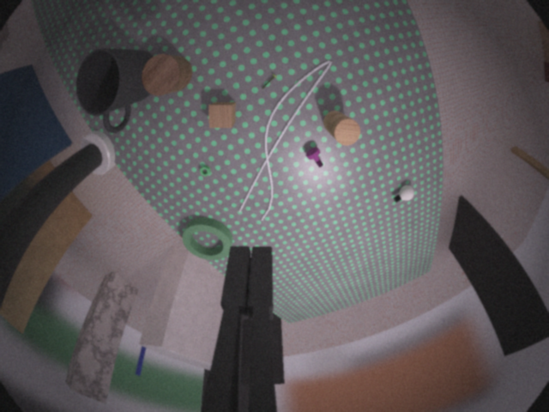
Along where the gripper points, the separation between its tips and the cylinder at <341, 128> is 18 centimetres.
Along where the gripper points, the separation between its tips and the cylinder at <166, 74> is 18 centimetres.
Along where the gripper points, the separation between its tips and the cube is 20 centimetres.
